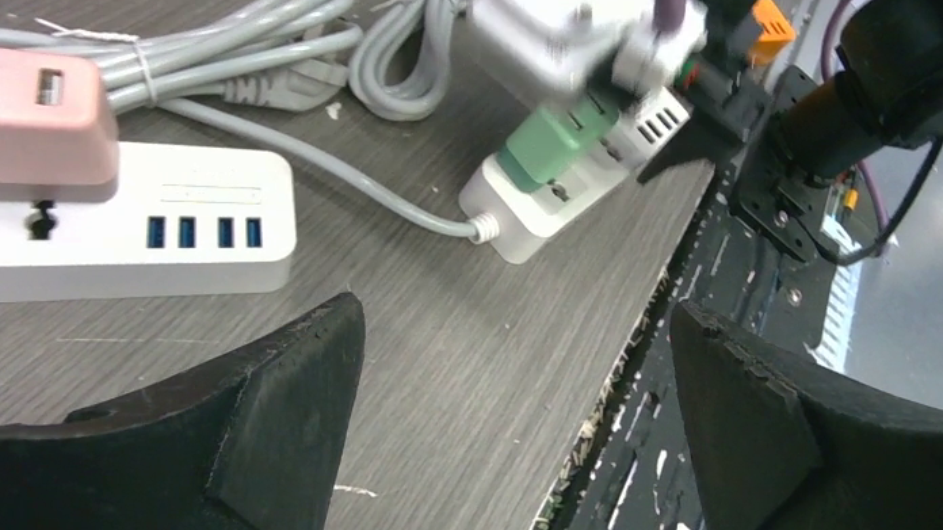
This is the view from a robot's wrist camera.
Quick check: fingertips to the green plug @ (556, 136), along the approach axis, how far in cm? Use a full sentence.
The forward offset of the green plug @ (556, 136) from the gripper's fingertips along the approach axis is 11.0 cm.
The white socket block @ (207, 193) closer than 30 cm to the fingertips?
Yes
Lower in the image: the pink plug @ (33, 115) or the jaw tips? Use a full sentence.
The jaw tips are lower in the image.
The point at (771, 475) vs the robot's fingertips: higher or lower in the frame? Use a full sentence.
The point at (771, 475) is lower in the frame.
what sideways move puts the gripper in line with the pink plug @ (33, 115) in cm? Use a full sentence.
Measured sideways from the fingers, the position of the pink plug @ (33, 115) is 13.1 cm to the left.
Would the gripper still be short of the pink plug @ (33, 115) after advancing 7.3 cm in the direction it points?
No
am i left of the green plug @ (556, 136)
Yes
